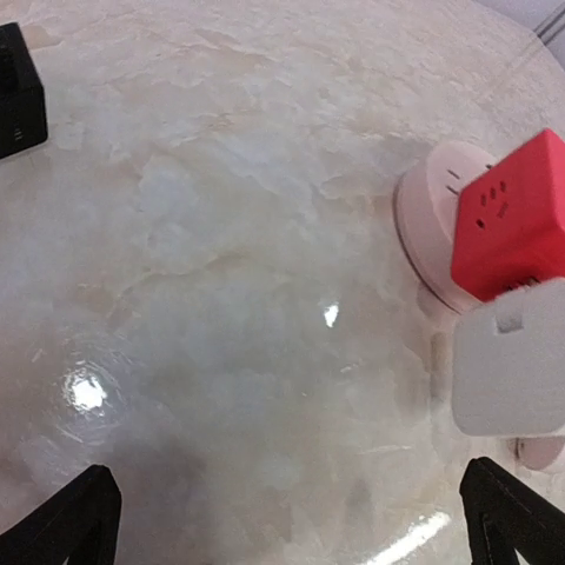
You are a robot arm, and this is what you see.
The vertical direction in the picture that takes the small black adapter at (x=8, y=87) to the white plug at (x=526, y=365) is down.
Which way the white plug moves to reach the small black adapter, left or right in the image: left.
